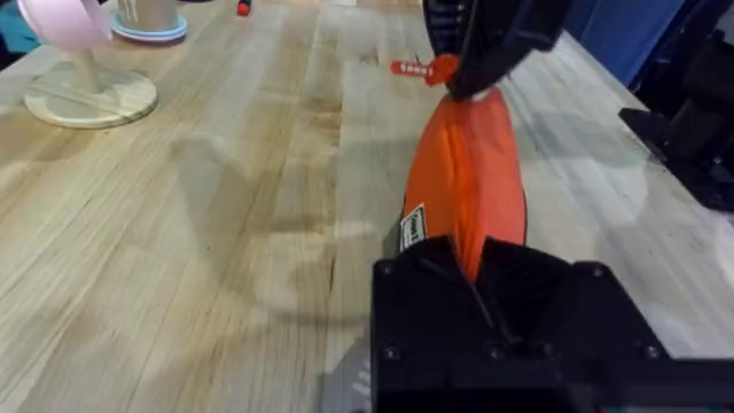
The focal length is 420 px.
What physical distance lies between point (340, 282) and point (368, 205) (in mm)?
83

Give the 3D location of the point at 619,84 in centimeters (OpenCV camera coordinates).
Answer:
(40.9, -20.2, 66.6)

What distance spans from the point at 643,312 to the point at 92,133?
0.45 metres

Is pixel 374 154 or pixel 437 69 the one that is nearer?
pixel 437 69

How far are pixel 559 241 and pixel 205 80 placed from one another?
37.7cm

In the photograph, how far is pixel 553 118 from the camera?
0.53 metres

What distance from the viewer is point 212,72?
1.491 ft

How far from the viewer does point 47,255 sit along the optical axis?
0.821 ft

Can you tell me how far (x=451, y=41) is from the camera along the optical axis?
254 millimetres

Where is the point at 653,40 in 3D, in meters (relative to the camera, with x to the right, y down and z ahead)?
(0.980, -0.575, 1.413)

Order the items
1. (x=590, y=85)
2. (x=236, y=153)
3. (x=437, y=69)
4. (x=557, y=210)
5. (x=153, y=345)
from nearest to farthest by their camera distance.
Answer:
(x=153, y=345)
(x=437, y=69)
(x=236, y=153)
(x=557, y=210)
(x=590, y=85)

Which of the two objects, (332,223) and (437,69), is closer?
(437,69)

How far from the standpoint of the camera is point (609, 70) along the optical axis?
1.53 m

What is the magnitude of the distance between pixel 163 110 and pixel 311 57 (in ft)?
0.70

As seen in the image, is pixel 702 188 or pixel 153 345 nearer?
pixel 153 345

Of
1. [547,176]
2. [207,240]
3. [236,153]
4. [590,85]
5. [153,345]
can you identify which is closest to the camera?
[153,345]

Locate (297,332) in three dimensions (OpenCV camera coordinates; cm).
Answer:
(-3.8, 7.0, 24.3)

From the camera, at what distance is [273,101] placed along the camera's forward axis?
1.417 feet

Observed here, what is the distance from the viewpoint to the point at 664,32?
1.39 m

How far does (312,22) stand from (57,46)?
1.298 feet

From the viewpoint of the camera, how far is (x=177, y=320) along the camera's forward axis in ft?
0.77

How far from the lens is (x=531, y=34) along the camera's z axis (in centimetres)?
19.6

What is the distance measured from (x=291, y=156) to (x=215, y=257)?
0.13 meters
